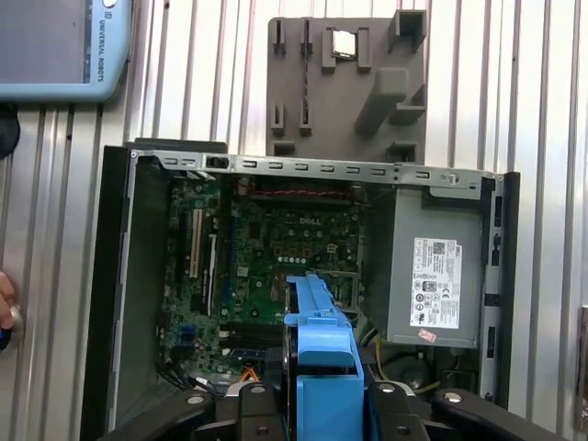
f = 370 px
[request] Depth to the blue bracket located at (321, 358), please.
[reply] Roughly 12.1 cm.
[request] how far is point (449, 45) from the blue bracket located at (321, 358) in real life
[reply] It's about 51.2 cm.
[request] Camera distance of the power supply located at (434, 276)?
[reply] 32.0 cm.
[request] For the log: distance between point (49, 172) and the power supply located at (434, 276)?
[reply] Somewhere around 50.5 cm.
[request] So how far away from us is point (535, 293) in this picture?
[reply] That's 47.4 cm.
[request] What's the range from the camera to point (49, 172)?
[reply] 49.6 cm or so.
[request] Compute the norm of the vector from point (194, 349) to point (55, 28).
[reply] About 45.2 cm apart.
